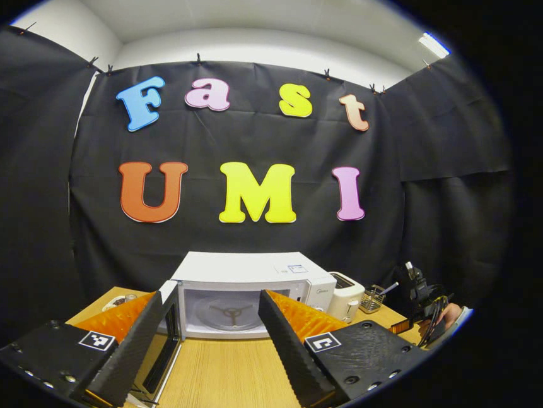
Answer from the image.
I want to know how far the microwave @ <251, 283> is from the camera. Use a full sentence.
The microwave @ <251, 283> has a depth from the camera of 42.6 cm.

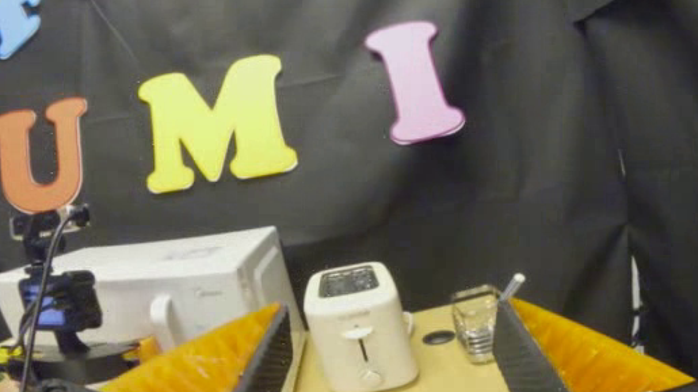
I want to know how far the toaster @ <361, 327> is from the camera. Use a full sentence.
The toaster @ <361, 327> has a depth from the camera of 52.1 cm.

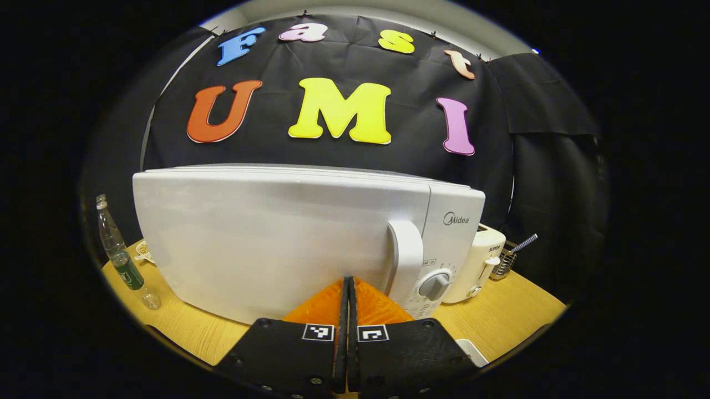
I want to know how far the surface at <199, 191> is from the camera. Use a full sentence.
The surface at <199, 191> has a depth from the camera of 9.9 cm.

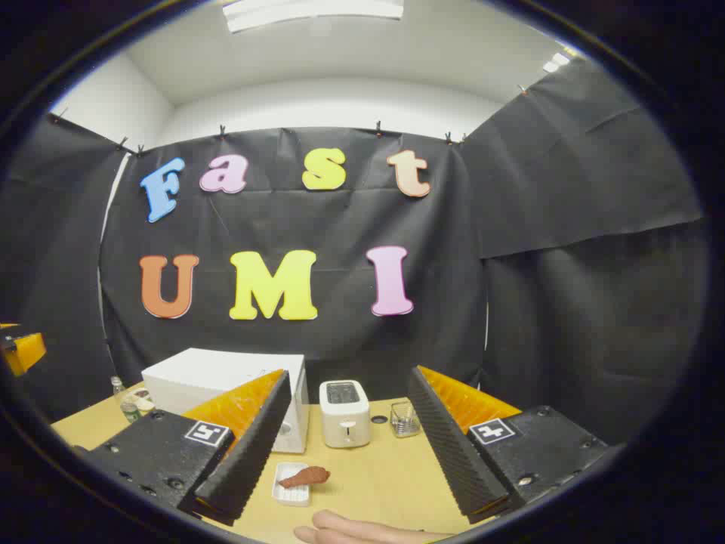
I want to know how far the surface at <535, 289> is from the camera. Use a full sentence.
The surface at <535, 289> has a depth from the camera of 67.3 cm.

